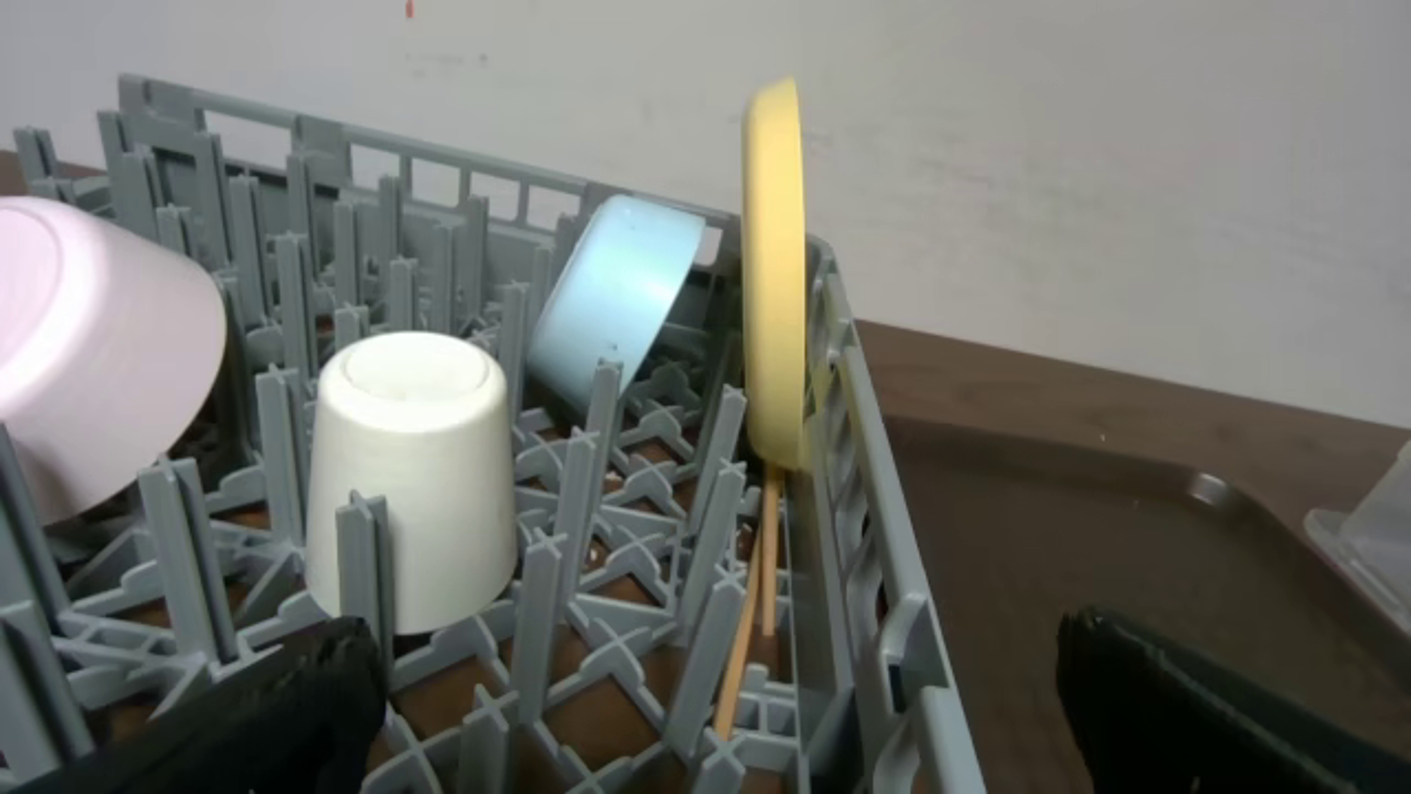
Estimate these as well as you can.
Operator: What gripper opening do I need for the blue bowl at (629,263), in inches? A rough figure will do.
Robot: 2 inches.
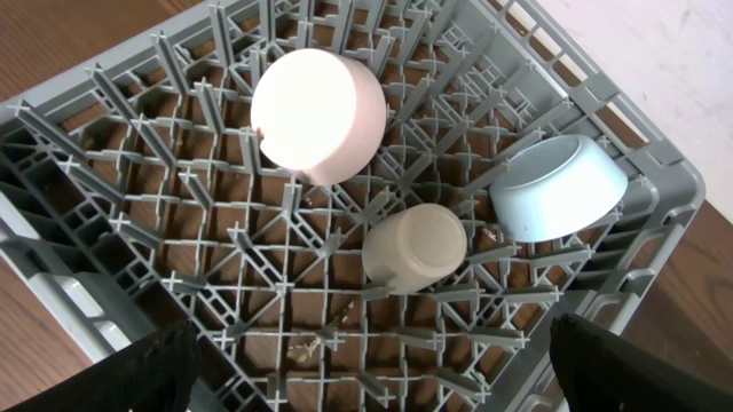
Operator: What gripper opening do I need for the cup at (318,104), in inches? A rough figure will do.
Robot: 4 inches.
